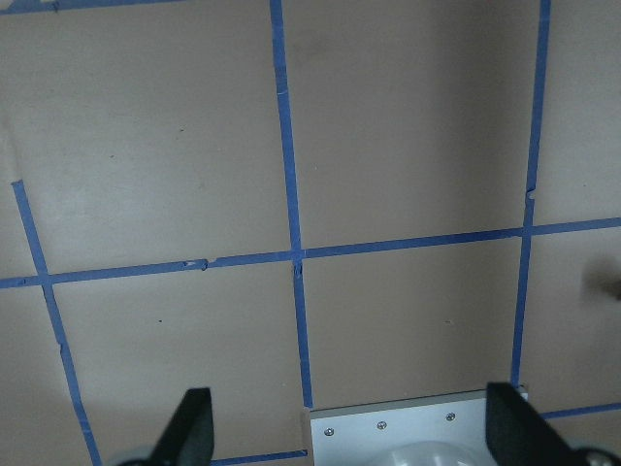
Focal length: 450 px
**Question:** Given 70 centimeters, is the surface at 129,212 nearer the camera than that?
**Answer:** yes

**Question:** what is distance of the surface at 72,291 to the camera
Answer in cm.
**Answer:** 44.6 centimeters

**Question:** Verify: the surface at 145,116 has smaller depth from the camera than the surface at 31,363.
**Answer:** yes

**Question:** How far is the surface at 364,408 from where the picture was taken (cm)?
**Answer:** 51.6 centimeters

